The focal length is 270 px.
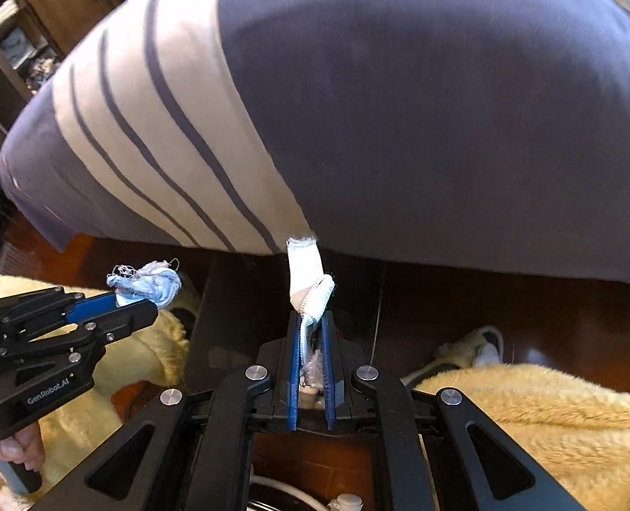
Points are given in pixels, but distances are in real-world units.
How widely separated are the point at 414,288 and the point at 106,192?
1.582 ft

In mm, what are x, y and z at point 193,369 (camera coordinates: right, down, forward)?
(-133, 126, 261)

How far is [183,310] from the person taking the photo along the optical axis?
46.2 centimetres

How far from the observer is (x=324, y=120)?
0.122m

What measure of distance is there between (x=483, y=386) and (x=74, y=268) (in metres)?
1.117

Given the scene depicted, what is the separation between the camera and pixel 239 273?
331 mm

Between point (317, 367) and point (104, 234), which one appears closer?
point (317, 367)

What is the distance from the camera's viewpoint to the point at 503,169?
11.7cm

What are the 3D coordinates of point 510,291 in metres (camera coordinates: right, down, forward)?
(0.374, 0.069, 0.423)

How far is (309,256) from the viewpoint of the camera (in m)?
0.161

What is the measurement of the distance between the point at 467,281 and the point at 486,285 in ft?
0.132

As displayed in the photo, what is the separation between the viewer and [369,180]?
15.7 cm

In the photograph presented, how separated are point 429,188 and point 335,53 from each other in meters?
0.095

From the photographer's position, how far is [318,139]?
0.135m

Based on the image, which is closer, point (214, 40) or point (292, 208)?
point (214, 40)

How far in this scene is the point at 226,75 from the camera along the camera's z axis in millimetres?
106

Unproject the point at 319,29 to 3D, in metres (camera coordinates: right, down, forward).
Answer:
(0.002, -0.091, 0.083)

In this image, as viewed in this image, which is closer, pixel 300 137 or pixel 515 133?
pixel 515 133

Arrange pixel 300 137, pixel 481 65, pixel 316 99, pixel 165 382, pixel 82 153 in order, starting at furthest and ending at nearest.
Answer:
1. pixel 165 382
2. pixel 82 153
3. pixel 300 137
4. pixel 316 99
5. pixel 481 65

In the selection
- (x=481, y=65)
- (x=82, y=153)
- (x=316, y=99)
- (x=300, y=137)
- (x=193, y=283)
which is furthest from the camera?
(x=193, y=283)

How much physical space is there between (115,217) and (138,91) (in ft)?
0.765

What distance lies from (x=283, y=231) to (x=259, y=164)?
3.46 inches

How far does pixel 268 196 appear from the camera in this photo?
193 mm
